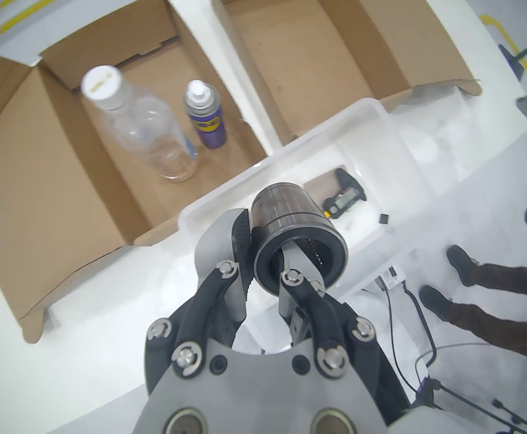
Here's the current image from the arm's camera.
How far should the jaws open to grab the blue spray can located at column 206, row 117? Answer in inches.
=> Approximately 1.6 in.
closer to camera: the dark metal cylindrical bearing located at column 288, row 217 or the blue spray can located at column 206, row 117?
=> The closer one is the dark metal cylindrical bearing.
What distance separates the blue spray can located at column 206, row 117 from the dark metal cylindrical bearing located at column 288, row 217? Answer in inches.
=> Straight line: 7.5 in.
